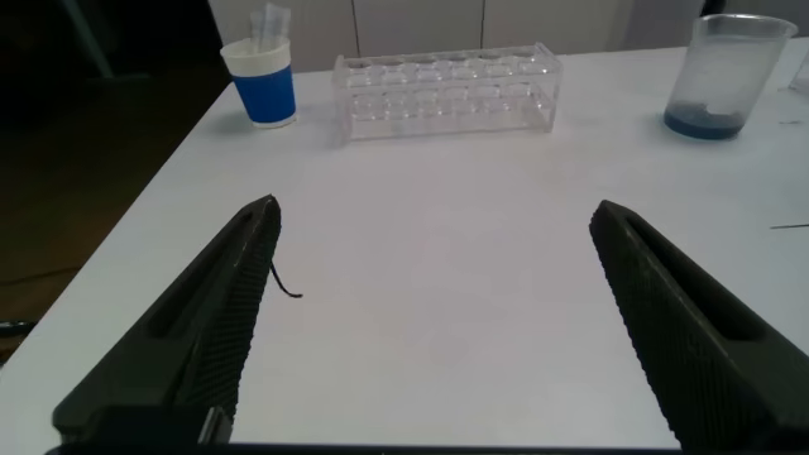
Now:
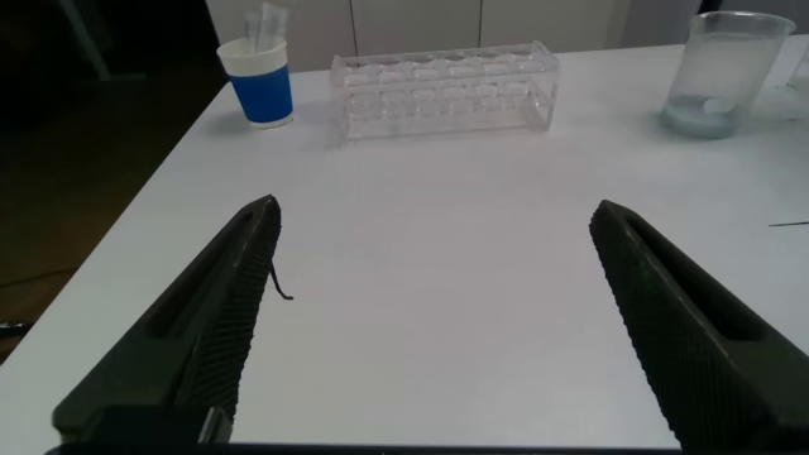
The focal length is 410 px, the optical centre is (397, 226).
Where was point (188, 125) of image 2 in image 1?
[191, 125]
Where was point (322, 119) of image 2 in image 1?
[325, 119]
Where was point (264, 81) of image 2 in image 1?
[267, 81]
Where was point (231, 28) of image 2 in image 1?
[235, 29]
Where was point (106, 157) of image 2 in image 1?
[109, 156]
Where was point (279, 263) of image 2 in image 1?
[282, 262]
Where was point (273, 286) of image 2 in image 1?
[276, 285]
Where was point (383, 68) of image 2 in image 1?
[386, 69]
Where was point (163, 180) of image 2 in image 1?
[167, 179]
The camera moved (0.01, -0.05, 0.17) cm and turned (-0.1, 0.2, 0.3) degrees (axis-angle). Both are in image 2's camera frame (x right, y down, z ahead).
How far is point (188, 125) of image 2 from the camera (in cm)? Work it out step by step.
Match in image 1: (191, 125)
Lens distortion: small
Without the rotation = (191, 125) rotated by (0.1, -0.2, -0.3) degrees = (189, 125)
Parallax in x = 189 − 188 = 1 px, too small to triangulate
Depth by eye ≈ 234.2 cm
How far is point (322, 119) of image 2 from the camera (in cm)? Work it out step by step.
Match in image 1: (325, 119)
Lens distortion: small
Without the rotation = (325, 119) rotated by (0.1, -0.2, -0.3) degrees = (323, 119)
Parallax in x = 323 − 322 = 1 px, too small to triangulate
Depth by eye ≈ 51.0 cm
